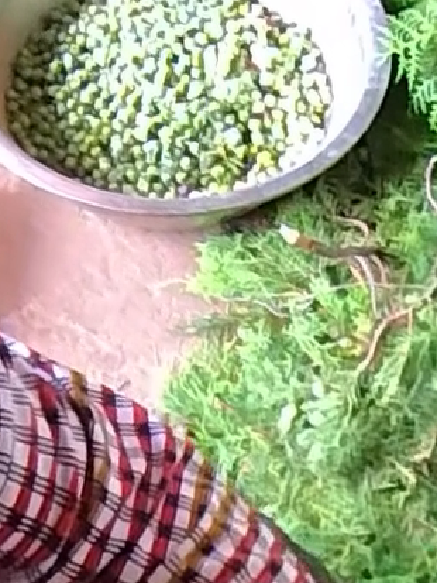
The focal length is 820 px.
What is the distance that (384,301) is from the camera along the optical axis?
0.81m

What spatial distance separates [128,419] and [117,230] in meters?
0.56

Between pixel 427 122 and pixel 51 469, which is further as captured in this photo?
pixel 427 122

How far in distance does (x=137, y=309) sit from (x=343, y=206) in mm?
242

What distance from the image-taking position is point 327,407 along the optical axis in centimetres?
77.9

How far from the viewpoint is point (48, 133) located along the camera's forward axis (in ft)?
2.87

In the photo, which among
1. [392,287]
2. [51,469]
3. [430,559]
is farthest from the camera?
[392,287]

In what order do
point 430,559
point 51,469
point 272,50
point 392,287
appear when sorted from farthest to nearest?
point 272,50 → point 392,287 → point 430,559 → point 51,469

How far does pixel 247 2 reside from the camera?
968mm

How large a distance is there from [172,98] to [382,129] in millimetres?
230

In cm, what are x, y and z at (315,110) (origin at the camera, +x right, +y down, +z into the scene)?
(11.0, -20.5, 92.1)

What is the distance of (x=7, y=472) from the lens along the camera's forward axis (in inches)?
10.88

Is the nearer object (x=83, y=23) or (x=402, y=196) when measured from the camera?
(x=402, y=196)

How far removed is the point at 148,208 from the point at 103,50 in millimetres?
272

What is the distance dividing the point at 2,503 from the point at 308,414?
53.4cm

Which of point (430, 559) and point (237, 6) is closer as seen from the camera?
point (430, 559)

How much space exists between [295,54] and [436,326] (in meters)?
0.35

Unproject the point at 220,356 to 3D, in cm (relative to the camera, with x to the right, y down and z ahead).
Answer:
(0.1, 6.3, 85.0)

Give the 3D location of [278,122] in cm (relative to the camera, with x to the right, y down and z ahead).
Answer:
(6.8, -19.0, 91.0)

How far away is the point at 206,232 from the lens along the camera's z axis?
89.4 cm

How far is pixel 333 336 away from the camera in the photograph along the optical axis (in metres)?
0.80

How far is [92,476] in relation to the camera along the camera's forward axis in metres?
0.31

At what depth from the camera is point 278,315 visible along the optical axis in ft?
2.69
